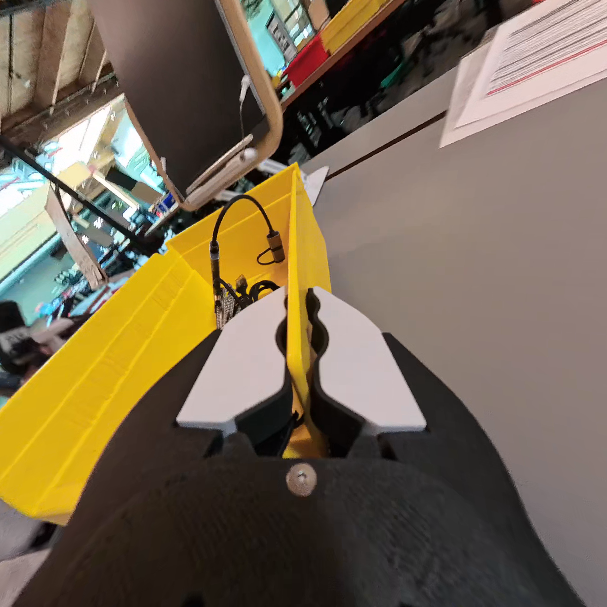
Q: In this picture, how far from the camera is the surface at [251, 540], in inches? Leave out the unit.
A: 1.7
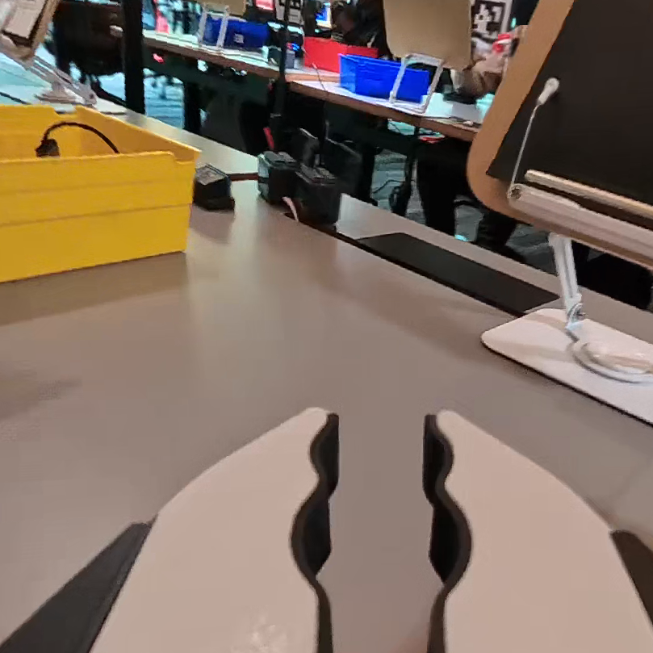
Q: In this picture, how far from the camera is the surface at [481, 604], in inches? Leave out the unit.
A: 3.0
